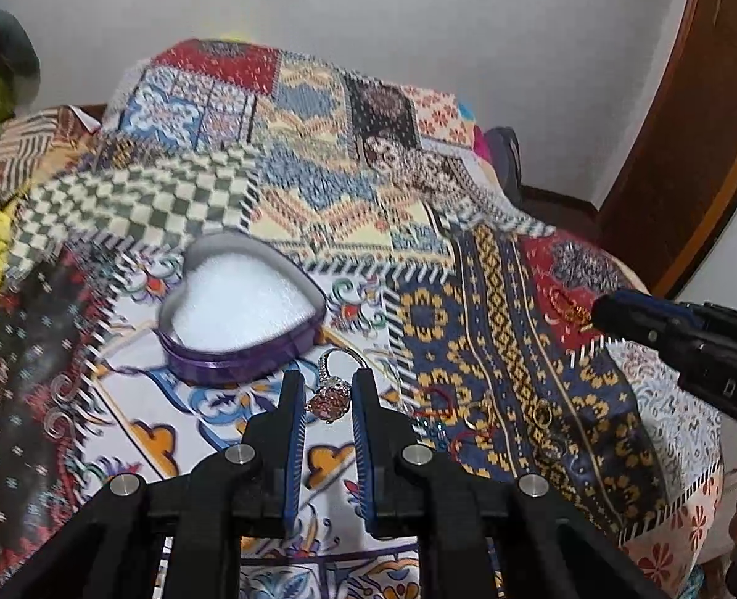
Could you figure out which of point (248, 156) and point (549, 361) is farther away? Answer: point (248, 156)
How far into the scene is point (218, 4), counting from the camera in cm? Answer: 98.5
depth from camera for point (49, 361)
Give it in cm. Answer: 18.0
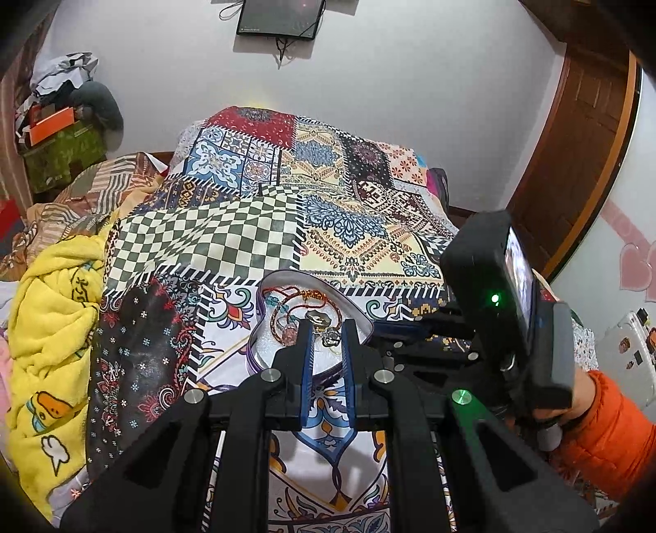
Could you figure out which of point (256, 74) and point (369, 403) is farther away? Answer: point (256, 74)
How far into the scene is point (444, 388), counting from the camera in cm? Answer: 12.4
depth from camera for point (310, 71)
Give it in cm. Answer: 105.6
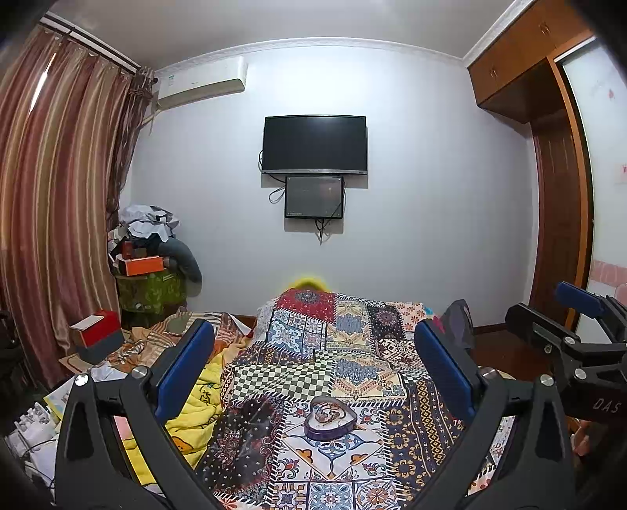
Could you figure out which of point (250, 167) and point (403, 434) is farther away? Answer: point (250, 167)
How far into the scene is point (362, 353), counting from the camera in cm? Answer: 74.3
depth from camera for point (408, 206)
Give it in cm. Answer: 164.0
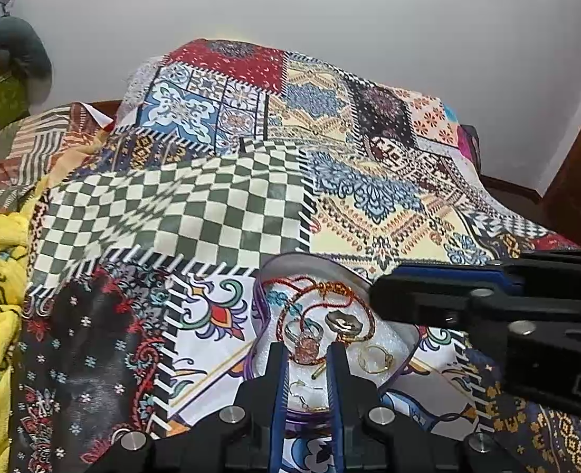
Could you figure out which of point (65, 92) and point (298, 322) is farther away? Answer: point (65, 92)
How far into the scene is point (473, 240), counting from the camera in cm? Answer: 28.4
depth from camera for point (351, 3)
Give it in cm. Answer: 110.0
